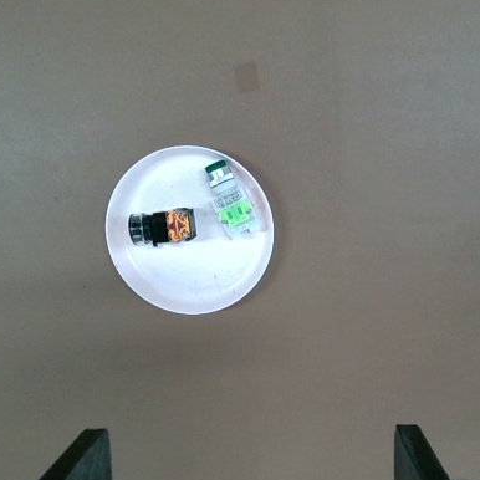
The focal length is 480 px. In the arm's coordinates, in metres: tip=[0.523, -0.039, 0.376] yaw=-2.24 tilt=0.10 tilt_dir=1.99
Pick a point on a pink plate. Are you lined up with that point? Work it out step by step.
Pink plate: pixel (189, 294)
Where the gripper would land: (292, 251)
Gap right in the picture ≈ -0.119 m
Gap up in the picture ≈ -0.047 m
Picture right, in the arm's axes = (cos(yaw), sin(yaw)) = (cos(-2.24), sin(-2.24)) = (-0.620, -0.784)
Picture up, in the arm's axes = (-sin(yaw), cos(yaw)) = (0.784, -0.620)
Move = gap right × picture right + gap up × picture up = -0.119 × (-0.620, -0.784) + (-0.047) × (0.784, -0.620) = (0.037, 0.122) m
New position = tip + move = (0.523, -0.039) + (0.037, 0.122) = (0.560, 0.083) m
Length of the move = √(0.037² + 0.122²) = 0.127 m
Lined up (within 0.02 m)? 0.127 ≥ 0.02, so no
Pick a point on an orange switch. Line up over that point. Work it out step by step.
Orange switch: pixel (167, 225)
Where the gripper would land: (292, 251)
Gap right in the picture ≈ -0.131 m
Gap up in the picture ≈ 0.035 m
Picture right, in the arm's axes = (cos(yaw), sin(yaw)) = (cos(-2.24), sin(-2.24)) = (-0.620, -0.784)
Picture up, in the arm's axes = (-sin(yaw), cos(yaw)) = (0.784, -0.620)
Move = gap right × picture right + gap up × picture up = -0.131 × (-0.620, -0.784) + 0.035 × (0.784, -0.620) = (0.109, 0.081) m
New position = tip + move = (0.523, -0.039) + (0.109, 0.081) = (0.632, 0.042) m
Length of the move = √(0.109² + 0.081²) = 0.136 m
Lined up before the move (within 0.02 m)? 0.136 ≥ 0.02, so no
